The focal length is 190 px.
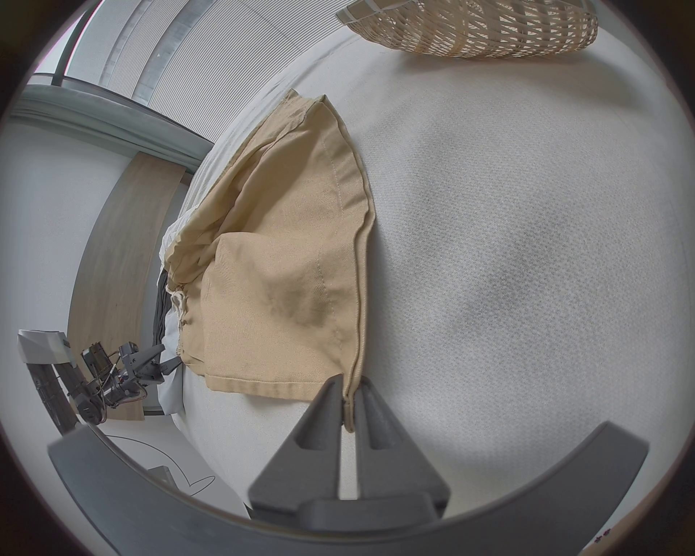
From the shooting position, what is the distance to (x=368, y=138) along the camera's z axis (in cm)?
11.9

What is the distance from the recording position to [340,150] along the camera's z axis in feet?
0.387

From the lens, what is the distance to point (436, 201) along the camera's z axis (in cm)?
8.4

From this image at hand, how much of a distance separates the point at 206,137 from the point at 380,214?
1.495m

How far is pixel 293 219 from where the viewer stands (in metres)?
0.138

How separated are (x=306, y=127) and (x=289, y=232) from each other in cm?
8.7

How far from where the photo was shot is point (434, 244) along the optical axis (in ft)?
0.271

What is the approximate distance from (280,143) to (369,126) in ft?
0.252

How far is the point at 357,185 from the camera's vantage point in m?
0.113

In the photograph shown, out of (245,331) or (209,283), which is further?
(209,283)

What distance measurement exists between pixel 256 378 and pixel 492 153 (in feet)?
0.617

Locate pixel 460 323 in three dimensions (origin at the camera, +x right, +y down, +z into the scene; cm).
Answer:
(4.7, 1.9, 7.0)

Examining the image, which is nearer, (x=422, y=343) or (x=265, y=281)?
(x=422, y=343)

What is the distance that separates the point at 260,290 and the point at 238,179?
0.140 metres

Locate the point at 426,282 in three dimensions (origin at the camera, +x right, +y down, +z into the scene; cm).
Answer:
(3.7, 0.2, 8.2)

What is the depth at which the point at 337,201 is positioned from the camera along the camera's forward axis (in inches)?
4.55

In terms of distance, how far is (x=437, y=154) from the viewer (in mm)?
85

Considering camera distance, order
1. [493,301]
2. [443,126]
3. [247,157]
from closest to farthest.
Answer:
[493,301] < [443,126] < [247,157]

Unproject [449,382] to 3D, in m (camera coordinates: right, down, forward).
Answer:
(0.043, 0.044, 0.067)

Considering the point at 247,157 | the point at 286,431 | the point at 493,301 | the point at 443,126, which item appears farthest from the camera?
the point at 247,157

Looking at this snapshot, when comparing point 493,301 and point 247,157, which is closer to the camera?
point 493,301

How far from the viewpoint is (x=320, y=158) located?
0.126 meters

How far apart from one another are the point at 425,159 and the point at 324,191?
0.068 meters
